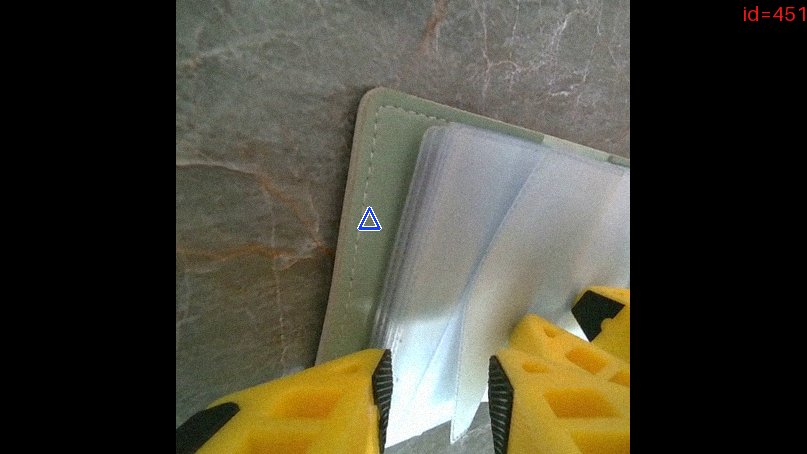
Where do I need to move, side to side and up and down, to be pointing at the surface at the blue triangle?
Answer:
left 1.7 centimeters / up 3.6 centimeters
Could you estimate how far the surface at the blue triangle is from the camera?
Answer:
8.8 centimeters
